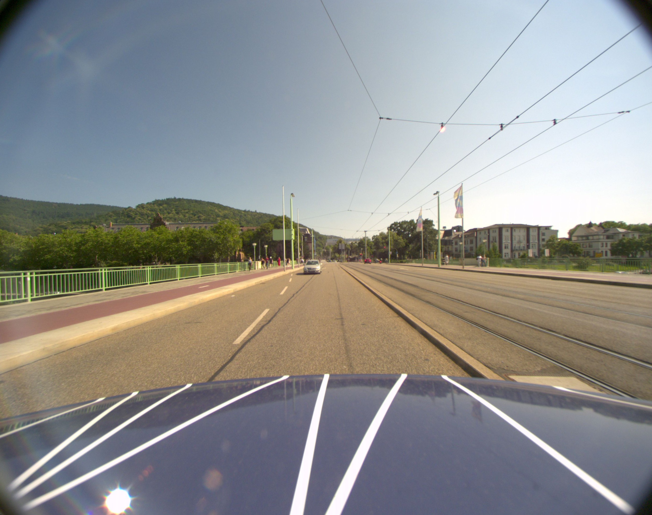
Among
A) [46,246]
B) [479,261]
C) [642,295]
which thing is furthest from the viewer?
[46,246]

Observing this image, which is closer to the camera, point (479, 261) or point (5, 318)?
point (5, 318)

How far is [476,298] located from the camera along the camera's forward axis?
836cm

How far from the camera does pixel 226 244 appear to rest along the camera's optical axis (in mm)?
75933

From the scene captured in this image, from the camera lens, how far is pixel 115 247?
239 feet

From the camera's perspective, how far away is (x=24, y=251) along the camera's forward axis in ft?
225

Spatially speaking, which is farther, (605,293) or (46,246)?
(46,246)

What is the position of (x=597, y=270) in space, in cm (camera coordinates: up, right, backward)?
(-78, 2036, -1728)

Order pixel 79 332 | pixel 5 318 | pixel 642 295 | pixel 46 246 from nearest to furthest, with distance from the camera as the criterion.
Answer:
pixel 79 332 < pixel 5 318 < pixel 642 295 < pixel 46 246

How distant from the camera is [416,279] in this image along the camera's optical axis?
16146mm

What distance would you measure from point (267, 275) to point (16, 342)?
54.0ft

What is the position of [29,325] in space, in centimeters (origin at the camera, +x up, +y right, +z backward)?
(-159, -726, -558)

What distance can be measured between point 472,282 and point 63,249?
4153 inches

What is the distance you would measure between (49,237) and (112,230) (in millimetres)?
18572

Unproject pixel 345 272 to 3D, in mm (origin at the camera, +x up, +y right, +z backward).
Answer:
(-1364, 2068, -25690)

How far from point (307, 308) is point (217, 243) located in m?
73.1

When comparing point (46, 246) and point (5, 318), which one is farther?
point (46, 246)

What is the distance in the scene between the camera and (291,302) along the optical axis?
8.90m

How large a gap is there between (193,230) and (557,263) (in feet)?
272

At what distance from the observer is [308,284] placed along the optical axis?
14.9 metres

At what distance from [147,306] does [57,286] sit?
3990 mm

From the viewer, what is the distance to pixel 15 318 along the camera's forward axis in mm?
6115

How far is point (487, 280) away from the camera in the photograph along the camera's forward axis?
1589 cm
